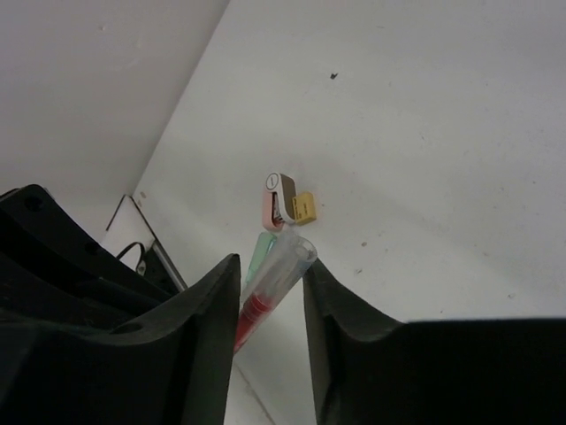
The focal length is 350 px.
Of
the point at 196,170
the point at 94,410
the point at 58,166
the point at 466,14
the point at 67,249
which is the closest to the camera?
the point at 94,410

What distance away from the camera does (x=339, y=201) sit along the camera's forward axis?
0.37m

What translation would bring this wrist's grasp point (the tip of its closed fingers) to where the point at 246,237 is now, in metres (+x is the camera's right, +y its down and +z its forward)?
(-0.045, 0.011, 0.311)

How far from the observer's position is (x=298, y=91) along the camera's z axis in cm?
46.4

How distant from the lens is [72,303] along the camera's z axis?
0.477 ft

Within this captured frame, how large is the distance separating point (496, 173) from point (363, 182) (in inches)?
4.78

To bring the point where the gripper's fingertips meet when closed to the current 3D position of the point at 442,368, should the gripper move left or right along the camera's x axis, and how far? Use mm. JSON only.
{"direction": "right", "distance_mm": 19}

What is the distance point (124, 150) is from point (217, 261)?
0.38 m

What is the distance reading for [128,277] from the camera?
6.56 inches

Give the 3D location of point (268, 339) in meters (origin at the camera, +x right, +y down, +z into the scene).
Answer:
(-0.018, 0.140, 0.392)

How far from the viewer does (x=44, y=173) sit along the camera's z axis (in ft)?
2.14

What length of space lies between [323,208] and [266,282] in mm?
265

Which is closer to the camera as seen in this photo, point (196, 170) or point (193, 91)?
point (196, 170)

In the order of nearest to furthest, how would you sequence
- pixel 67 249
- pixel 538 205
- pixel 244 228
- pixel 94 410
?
1. pixel 94 410
2. pixel 67 249
3. pixel 538 205
4. pixel 244 228

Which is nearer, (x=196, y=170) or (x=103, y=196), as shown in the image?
(x=196, y=170)

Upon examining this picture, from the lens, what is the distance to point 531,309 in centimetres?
24.1

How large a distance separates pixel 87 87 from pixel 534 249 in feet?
2.31

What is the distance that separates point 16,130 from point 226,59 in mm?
385

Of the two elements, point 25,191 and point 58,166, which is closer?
point 25,191

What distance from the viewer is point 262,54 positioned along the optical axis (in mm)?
543

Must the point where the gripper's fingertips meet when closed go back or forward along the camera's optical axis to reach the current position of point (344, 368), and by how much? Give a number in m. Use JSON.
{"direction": "back", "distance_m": 0.099}

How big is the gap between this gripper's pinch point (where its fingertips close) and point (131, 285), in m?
0.07

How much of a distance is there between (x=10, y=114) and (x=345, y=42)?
0.56m

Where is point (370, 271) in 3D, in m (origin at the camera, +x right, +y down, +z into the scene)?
(0.081, 0.053, 0.330)

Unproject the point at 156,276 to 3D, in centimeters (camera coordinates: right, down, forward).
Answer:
(-21.0, 10.1, 57.0)

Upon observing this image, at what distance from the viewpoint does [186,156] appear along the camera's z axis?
2.042 feet

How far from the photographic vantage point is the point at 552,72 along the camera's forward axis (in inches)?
10.57
